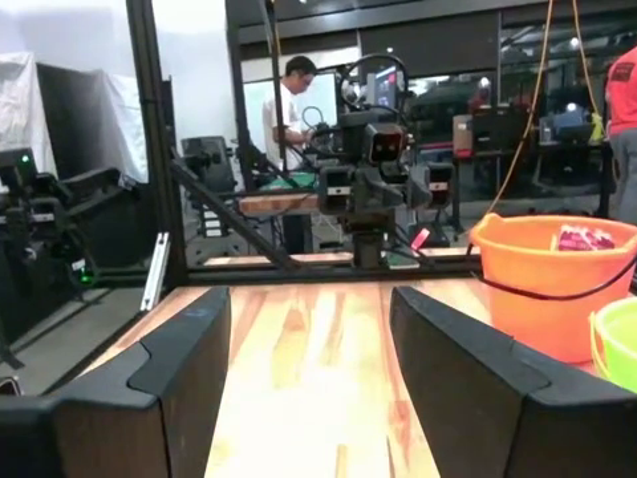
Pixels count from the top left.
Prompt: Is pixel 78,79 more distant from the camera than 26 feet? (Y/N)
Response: N

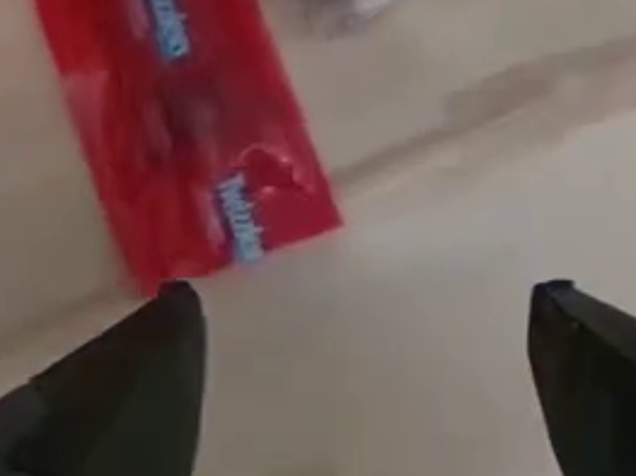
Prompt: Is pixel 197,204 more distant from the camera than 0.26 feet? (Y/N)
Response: Y

